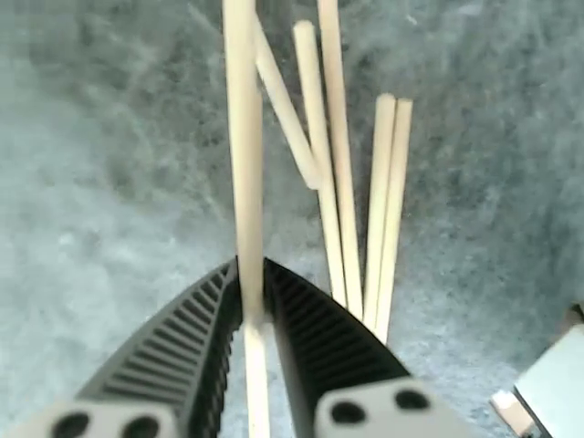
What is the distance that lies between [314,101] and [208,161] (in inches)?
1.81

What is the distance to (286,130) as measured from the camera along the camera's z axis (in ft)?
0.51

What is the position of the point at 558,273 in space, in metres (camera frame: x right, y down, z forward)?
(0.136, 0.028, 0.206)

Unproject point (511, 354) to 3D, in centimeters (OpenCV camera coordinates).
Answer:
(12.6, 7.7, 23.1)

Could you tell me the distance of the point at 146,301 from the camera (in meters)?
0.19

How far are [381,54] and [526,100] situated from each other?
6.2cm

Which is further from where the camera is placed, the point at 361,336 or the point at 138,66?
the point at 138,66

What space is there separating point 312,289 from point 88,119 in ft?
0.33

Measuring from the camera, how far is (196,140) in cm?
15.6

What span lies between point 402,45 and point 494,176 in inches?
2.78

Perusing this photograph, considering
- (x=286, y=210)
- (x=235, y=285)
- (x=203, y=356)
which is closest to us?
(x=203, y=356)

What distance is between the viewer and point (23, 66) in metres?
0.14

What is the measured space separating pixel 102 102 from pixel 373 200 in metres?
0.11

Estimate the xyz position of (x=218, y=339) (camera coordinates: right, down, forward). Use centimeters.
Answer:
(-1.6, 3.0, 10.1)

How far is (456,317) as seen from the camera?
0.700 ft

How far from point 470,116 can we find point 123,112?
0.13 m

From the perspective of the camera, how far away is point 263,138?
157 mm

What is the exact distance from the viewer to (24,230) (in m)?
0.17

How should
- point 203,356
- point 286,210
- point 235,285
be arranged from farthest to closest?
1. point 286,210
2. point 235,285
3. point 203,356

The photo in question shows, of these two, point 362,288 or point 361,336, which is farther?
point 362,288

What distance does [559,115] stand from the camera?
16.6 cm

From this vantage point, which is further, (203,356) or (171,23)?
(171,23)

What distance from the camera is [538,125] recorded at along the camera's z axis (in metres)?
0.17
